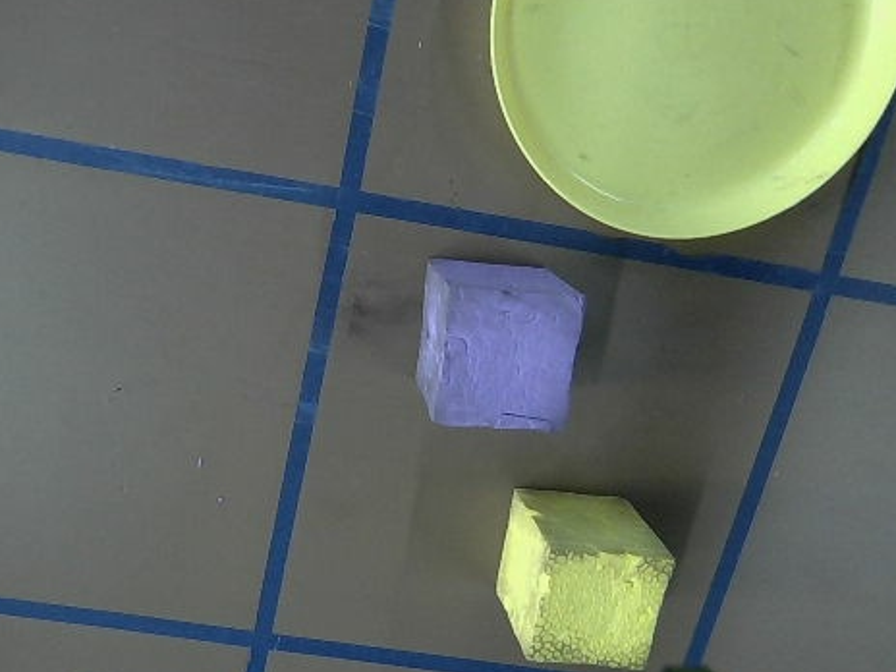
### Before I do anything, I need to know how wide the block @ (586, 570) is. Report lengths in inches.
approximately 3.3 inches

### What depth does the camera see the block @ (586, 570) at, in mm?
approximately 403 millimetres

